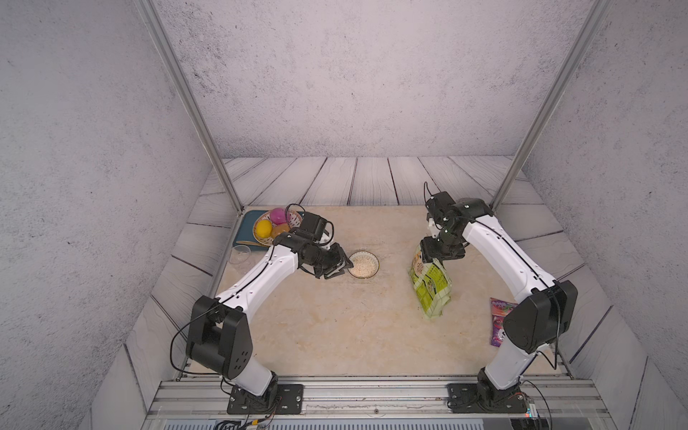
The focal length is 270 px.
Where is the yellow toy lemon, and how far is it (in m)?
(264, 227), 1.094 m
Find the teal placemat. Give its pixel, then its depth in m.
(244, 232), 1.137 m
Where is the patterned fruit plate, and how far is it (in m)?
(295, 215), 1.162 m
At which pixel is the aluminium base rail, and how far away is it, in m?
(323, 398), 0.758 m
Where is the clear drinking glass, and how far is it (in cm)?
(238, 254), 103.0 cm
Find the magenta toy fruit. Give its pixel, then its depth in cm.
(278, 215), 111.7 cm
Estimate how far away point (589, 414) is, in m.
0.721
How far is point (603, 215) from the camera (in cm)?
73.3
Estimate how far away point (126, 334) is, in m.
0.655
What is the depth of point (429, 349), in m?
0.840
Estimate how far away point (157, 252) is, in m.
0.757
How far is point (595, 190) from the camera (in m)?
0.754
